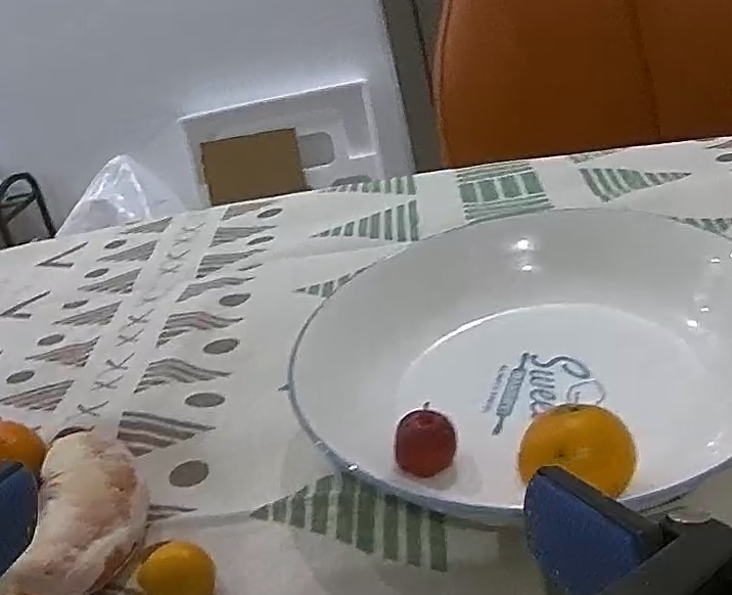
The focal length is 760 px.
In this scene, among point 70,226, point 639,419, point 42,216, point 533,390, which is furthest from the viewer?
point 42,216

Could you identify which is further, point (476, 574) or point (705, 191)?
point (705, 191)

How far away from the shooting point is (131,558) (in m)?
0.27

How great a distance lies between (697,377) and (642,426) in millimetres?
35

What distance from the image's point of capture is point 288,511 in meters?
0.28

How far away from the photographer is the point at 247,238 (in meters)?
0.53

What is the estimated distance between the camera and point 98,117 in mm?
1832

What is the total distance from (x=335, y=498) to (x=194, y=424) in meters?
0.09

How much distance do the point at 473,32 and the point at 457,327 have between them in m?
0.44

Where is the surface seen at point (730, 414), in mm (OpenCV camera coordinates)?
(133, 42, 252)

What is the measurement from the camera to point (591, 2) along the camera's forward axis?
72.9cm

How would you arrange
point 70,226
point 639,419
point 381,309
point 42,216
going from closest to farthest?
point 639,419
point 381,309
point 70,226
point 42,216

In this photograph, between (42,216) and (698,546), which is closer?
(698,546)

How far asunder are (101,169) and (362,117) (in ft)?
2.31

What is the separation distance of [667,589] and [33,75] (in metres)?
2.02

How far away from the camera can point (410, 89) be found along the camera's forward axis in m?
1.73

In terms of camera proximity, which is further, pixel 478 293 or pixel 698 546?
pixel 478 293

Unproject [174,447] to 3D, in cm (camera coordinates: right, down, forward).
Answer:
(-8.4, 6.7, 32.9)

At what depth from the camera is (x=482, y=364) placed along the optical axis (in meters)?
0.34

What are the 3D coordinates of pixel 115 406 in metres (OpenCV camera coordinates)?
(-0.123, 0.054, 0.360)

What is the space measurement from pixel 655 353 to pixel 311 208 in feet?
1.01

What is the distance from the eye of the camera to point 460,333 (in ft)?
1.18

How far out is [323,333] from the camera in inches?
13.03
